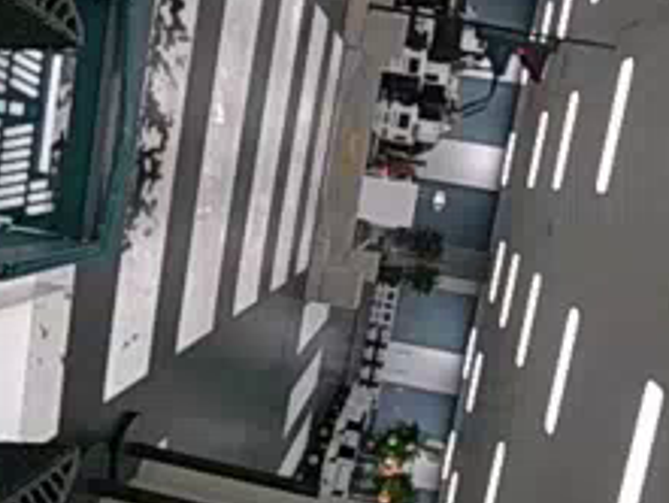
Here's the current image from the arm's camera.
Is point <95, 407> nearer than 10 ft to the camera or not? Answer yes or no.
yes
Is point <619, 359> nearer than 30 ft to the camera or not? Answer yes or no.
yes
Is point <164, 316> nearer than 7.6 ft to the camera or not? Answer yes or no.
no
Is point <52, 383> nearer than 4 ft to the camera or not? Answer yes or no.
no
